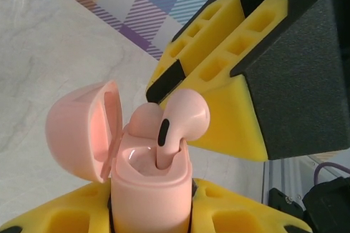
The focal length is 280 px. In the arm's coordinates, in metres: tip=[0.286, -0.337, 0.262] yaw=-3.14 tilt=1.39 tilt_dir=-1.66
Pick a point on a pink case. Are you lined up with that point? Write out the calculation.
Pink case: at (151, 204)
Spot straight below the gripper: (152, 196)
Gap right in the image ≈ -0.013 m
Gap up in the image ≈ -0.019 m
Image right, in the arm's axes = (cos(yaw), sin(yaw)) = (cos(-3.14), sin(-3.14)) = (-1.000, -0.002)
Image up, in the arm's axes = (-sin(yaw), cos(yaw)) = (0.002, -1.000)
Move = gap right * image right + gap up * image up = -0.013 * (-1.000, -0.002) + (-0.019) * (0.002, -1.000) = (0.013, 0.019) m
Goal = tip + move = (0.286, -0.337) + (0.013, 0.019) = (0.299, -0.318) m
Distance to move = sqrt(0.013^2 + 0.019^2) = 0.023 m
Lined up (within 0.02 m)? 0.023 >= 0.02, so no
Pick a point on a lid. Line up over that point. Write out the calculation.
Lid: at (78, 132)
Spot straight below the gripper: (152, 196)
Gap right in the image ≈ -0.033 m
Gap up in the image ≈ -0.009 m (measured in the arm's xy plane; from this camera angle, the point appears above the landing spot)
Image right, in the arm's axes = (cos(yaw), sin(yaw)) = (cos(-3.14), sin(-3.14)) = (-1.000, -0.002)
Image up, in the arm's axes = (-sin(yaw), cos(yaw)) = (0.002, -1.000)
Move = gap right * image right + gap up * image up = -0.033 * (-1.000, -0.002) + (-0.009) * (0.002, -1.000) = (0.033, 0.009) m
Goal = tip + move = (0.286, -0.337) + (0.033, 0.009) = (0.319, -0.328) m
Distance to move = sqrt(0.033^2 + 0.009^2) = 0.034 m
Lined up before moving (within 0.02 m)? 0.034 >= 0.02, so no
